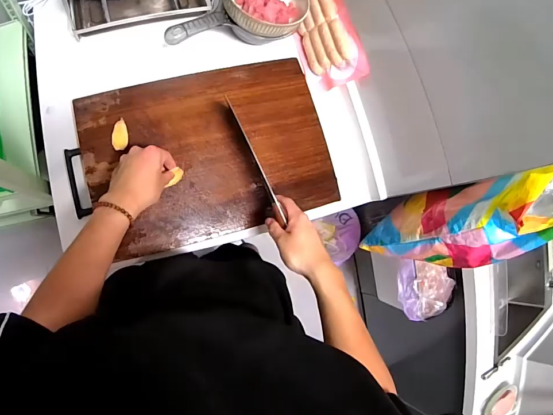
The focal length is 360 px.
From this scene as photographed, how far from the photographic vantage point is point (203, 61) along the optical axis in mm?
618

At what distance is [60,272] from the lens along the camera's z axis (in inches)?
13.60

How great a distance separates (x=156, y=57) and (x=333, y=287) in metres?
0.50

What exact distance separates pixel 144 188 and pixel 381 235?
0.48 m

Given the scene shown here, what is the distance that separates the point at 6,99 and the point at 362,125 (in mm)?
723

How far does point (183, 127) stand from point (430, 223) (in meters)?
0.46

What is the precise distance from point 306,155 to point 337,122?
0.381 ft

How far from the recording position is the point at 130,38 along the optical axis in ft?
1.92

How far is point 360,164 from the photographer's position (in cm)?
72.5

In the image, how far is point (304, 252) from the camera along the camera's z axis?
499mm

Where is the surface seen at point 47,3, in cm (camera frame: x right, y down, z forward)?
(-44.1, -40.8, 51.2)

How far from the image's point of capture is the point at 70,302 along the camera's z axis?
32.3cm

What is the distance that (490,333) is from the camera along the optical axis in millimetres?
869

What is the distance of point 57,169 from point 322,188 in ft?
1.61

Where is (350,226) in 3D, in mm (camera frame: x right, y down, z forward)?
(308, 83, 1455)

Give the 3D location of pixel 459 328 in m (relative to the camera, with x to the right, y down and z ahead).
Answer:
(0.573, 0.371, 0.938)

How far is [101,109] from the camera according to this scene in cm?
53.9

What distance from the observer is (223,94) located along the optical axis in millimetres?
616
